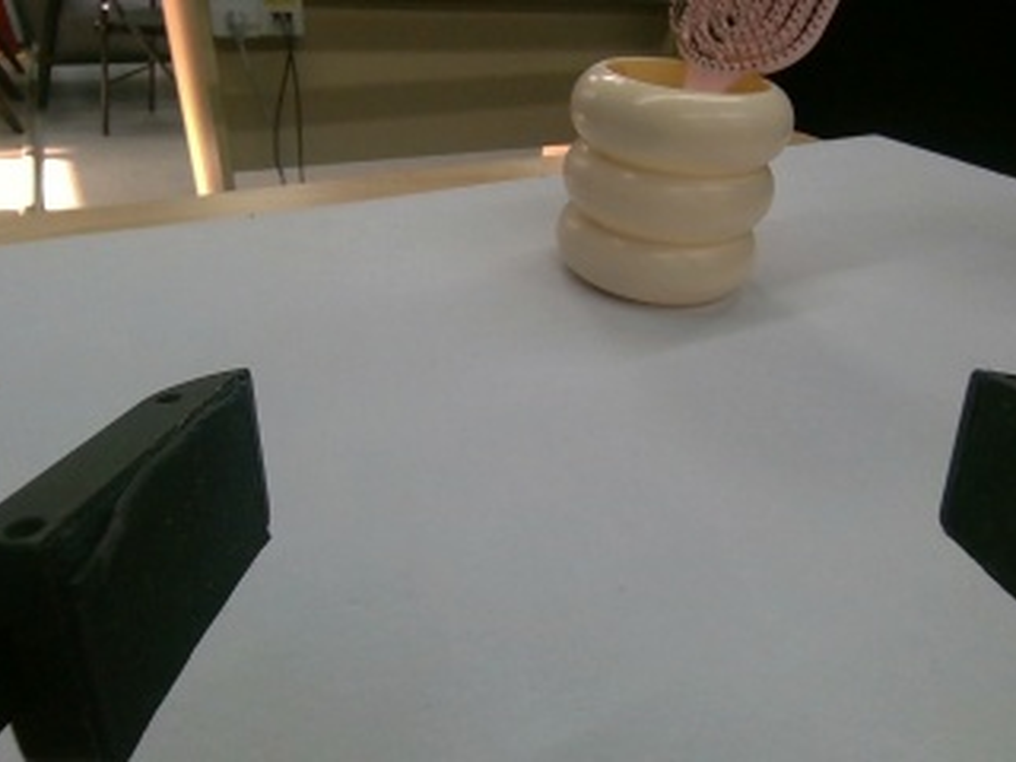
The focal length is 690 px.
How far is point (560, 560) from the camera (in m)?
0.20
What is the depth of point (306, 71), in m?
1.43
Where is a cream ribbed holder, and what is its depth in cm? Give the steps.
Location: (674, 179)
Edge pixels: (562, 162), (771, 202)
Apparent span = √((771 - 562)² + (202 - 162)²) = 213 px
Actual span ≈ 10.0 cm
Depth = focal length · actual span / apparent span = 690 · 10.0 / 213 = 32.4 cm
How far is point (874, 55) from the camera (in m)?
1.00
